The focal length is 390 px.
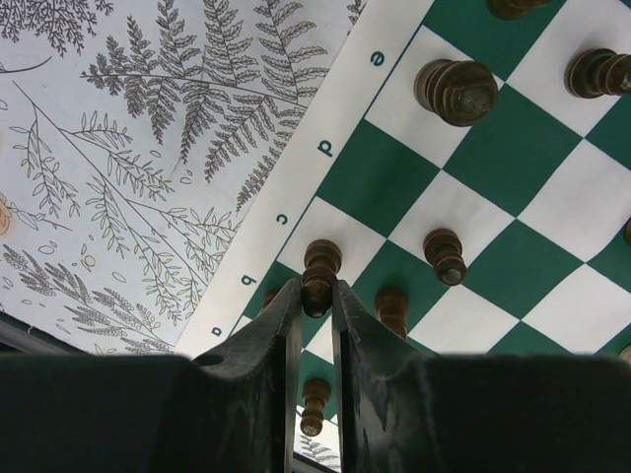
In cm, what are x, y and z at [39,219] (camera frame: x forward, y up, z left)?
(18.9, 1.1, 13.8)

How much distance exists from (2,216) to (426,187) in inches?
8.08

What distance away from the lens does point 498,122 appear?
0.471ft

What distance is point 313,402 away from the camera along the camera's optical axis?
0.198 metres

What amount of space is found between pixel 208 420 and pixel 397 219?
0.442 ft

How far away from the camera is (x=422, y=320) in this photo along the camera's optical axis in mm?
184

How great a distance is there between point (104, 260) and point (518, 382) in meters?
0.205

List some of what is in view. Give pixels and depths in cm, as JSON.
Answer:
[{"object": "dark pawn", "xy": [321, 264], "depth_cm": 16.8}, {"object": "board", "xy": [513, 148], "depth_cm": 14.7}]

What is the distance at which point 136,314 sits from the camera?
206 millimetres

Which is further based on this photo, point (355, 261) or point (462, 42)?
point (355, 261)

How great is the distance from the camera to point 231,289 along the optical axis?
7.48 inches

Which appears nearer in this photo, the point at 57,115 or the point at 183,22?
the point at 183,22

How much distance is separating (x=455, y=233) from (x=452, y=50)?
0.232ft

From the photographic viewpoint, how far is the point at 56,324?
0.217 m

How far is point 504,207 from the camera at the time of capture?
0.512 ft

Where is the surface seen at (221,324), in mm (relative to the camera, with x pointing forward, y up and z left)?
(200, -43, 51)

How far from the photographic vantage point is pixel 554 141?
14.4 centimetres

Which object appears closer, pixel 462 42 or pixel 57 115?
pixel 462 42
